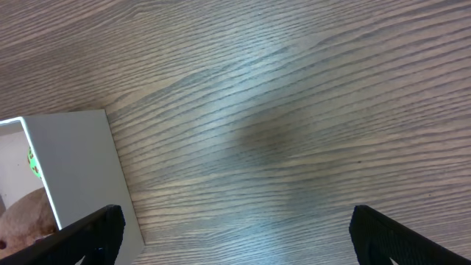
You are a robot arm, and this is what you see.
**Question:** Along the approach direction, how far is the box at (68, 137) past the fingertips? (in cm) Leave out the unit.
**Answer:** 13.0

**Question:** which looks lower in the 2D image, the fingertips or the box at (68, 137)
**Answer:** the fingertips

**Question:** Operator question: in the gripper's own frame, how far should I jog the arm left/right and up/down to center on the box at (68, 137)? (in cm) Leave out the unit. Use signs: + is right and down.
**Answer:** [-15.8, 2.7]

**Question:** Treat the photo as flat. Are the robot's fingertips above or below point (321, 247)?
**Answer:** above

